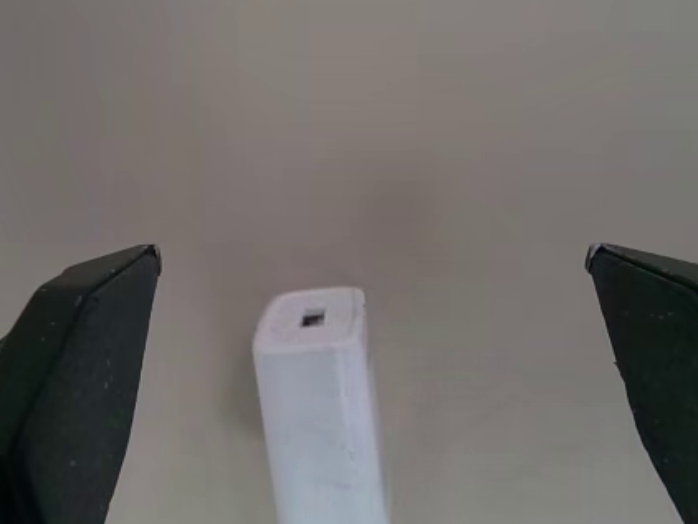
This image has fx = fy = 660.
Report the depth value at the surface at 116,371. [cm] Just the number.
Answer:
8
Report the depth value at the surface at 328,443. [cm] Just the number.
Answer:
15
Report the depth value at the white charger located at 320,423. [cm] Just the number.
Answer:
15
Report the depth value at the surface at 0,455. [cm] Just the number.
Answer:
6
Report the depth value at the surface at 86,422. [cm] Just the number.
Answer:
7
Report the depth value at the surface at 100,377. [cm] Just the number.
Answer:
8
